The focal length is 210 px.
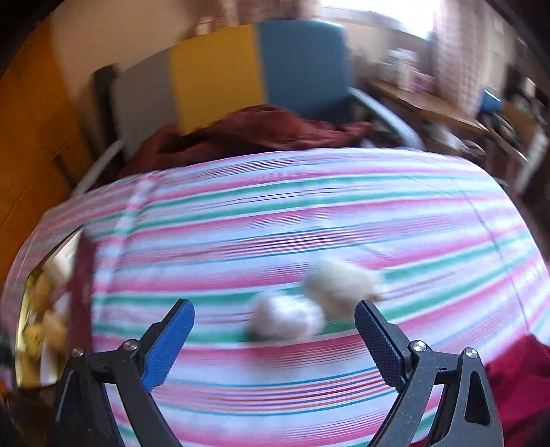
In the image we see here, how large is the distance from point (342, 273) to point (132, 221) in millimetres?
368

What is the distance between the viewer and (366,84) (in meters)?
0.830

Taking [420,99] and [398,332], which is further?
[420,99]

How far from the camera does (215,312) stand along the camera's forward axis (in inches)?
8.49

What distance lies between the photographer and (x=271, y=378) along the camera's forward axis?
167 millimetres

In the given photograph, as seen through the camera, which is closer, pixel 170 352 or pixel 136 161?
pixel 170 352

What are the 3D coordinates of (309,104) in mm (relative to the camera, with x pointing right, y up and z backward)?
(146, 561, -733)

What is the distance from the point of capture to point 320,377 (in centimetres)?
16.3

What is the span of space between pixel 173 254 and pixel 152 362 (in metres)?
0.227

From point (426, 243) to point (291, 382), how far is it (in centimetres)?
24.3

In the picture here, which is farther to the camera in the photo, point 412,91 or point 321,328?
point 412,91

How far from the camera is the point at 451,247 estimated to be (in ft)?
0.741

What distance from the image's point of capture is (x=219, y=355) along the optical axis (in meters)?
0.185

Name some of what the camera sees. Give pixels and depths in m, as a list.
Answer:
- whitish wrapped ball (285,319): 0.169 m

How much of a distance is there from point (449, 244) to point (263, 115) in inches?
18.80

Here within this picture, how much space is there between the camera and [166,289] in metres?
0.236

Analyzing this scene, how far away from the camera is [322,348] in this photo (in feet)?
0.593

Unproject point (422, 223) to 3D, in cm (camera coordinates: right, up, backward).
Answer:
(22.0, 2.6, -25.7)
